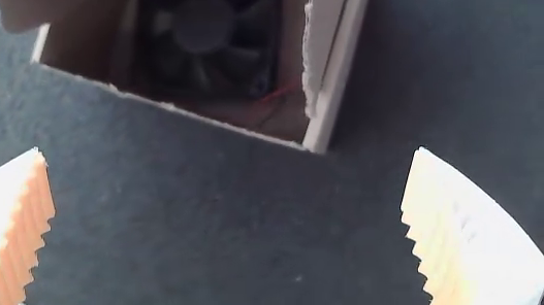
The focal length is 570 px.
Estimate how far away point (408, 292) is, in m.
0.335
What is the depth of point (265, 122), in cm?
37.3
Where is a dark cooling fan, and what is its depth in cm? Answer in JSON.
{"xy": [210, 4], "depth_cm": 37.7}
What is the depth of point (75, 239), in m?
0.398
